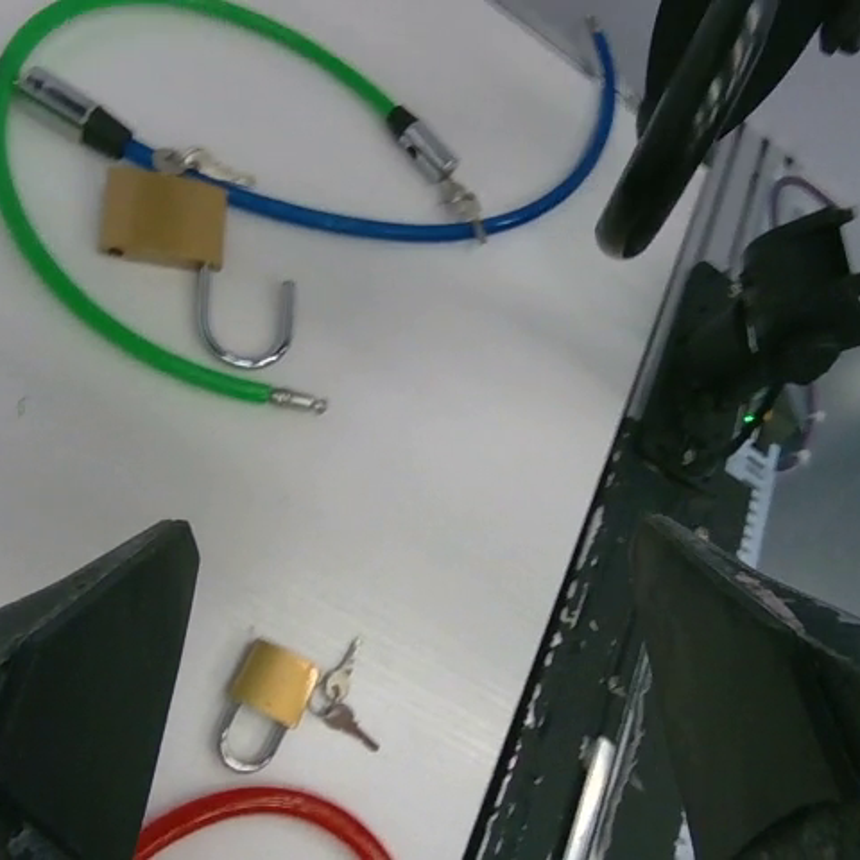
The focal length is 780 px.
Moving straight along its axis, the tool tip reaches the level of the key at (341, 721) after 0.055 m.
To bring the tool in line with the key at (341, 721), nudge it left.
The remaining forward travel before the fingers are even with the brass padlock at (271, 688) is 0.061 m.
